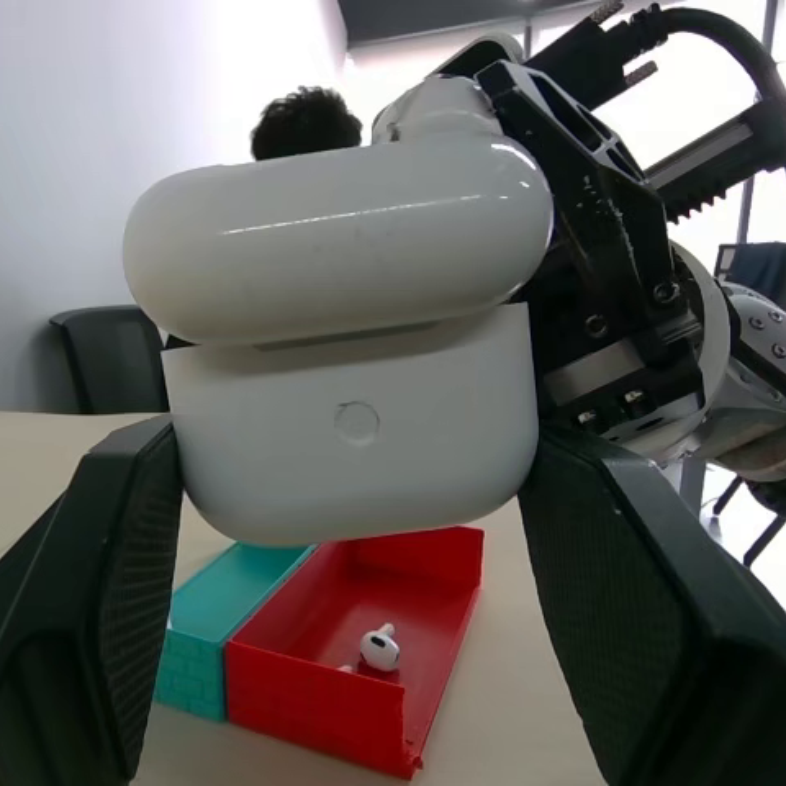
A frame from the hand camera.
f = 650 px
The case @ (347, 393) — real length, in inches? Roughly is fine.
It measures roughly 2 in.
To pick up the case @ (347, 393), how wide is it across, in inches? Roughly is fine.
Approximately 1 in.
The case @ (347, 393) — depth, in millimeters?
Somewhere near 85 mm.
